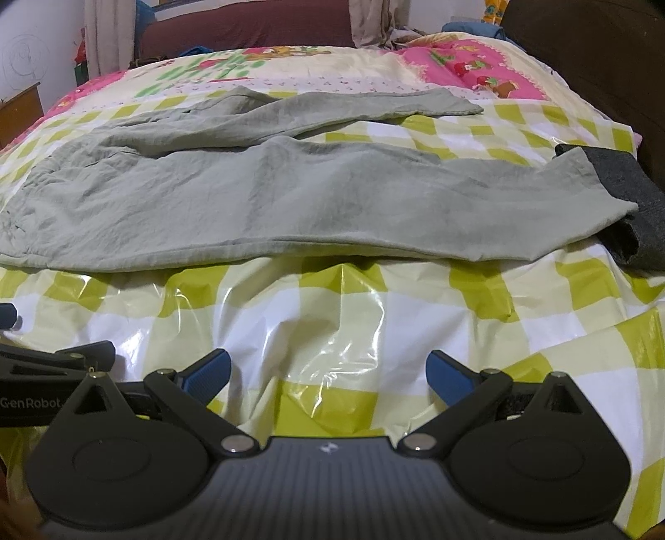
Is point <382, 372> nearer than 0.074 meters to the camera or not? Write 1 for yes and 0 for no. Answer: 0
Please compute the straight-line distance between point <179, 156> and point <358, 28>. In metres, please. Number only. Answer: 1.969
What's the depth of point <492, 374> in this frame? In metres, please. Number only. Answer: 0.089
